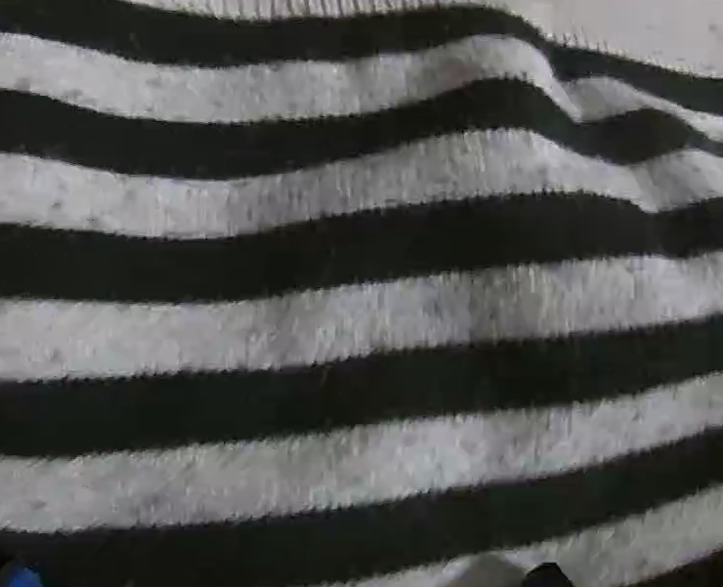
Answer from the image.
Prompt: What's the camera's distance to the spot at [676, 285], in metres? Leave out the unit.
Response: 0.129

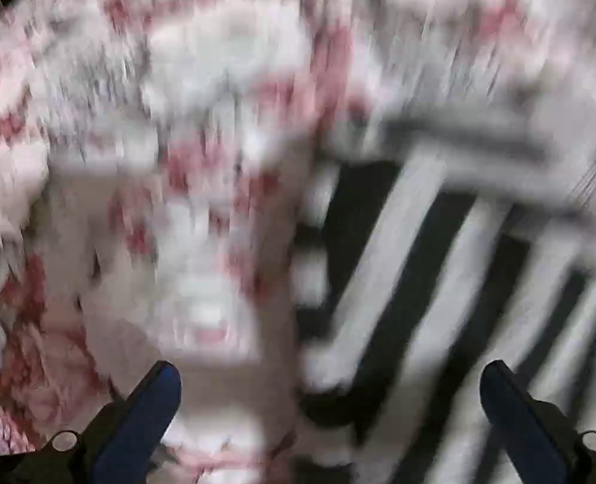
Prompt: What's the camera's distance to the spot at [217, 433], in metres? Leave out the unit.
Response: 0.135

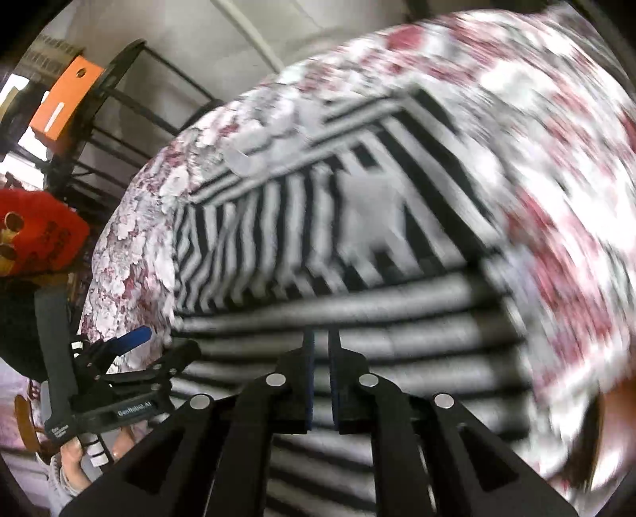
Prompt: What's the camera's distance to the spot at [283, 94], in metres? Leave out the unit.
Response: 0.273

